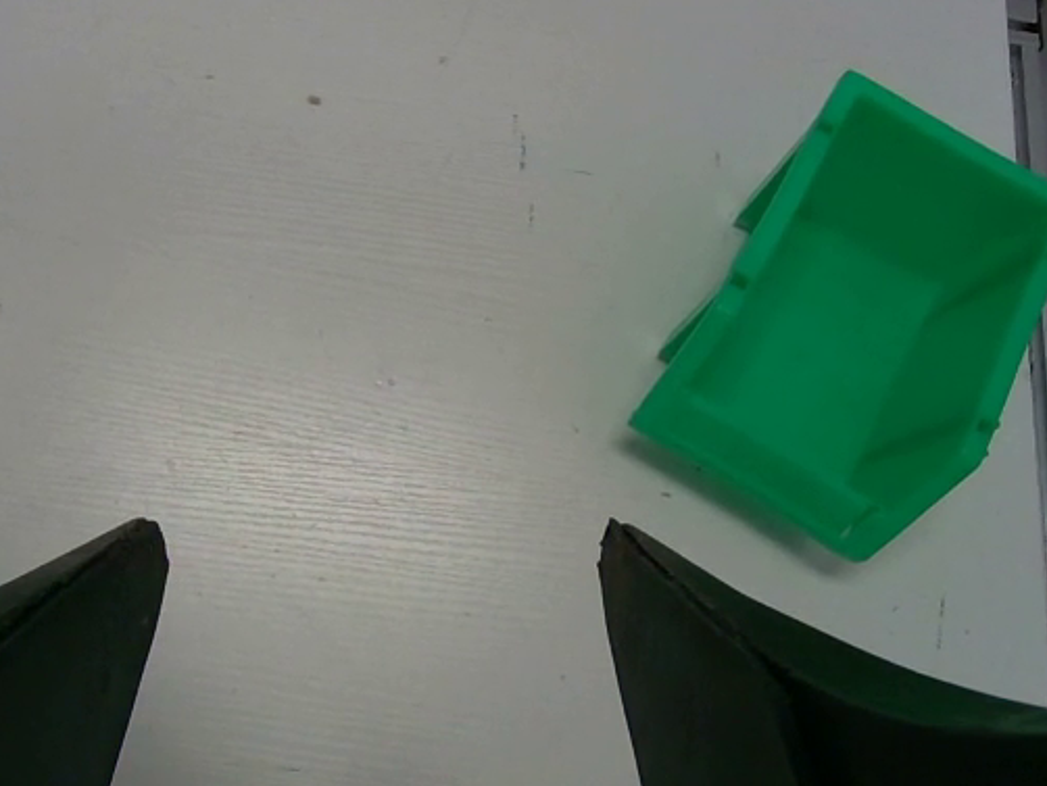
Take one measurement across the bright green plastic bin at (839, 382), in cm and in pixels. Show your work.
Physical size ≈ 18.5 cm
Edges: (766, 503), (973, 141)
Size in pixels = √((973 - 766)² + (503 - 141)²) = 417 px
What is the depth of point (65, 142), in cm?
40.6
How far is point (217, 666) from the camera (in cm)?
35.3
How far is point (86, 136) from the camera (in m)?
0.407
